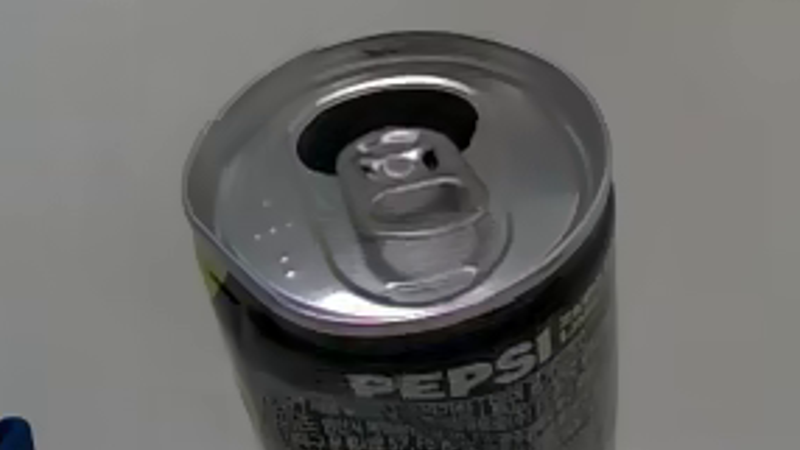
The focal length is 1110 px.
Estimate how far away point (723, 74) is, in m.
0.30
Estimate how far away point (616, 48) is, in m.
0.32
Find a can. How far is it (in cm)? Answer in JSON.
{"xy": [415, 297], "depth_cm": 12.1}
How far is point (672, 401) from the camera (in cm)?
22.7
